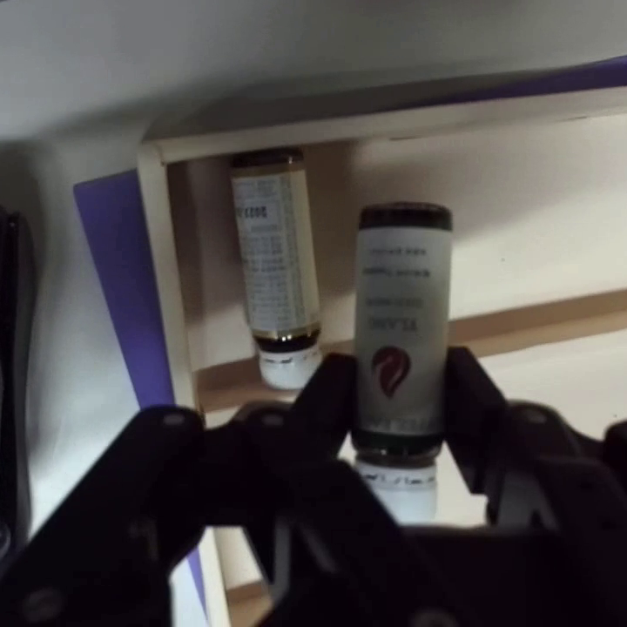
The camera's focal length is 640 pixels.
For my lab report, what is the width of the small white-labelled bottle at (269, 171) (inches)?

0.9 in

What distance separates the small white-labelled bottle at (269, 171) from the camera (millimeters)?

199 mm

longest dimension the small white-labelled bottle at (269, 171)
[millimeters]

81 mm

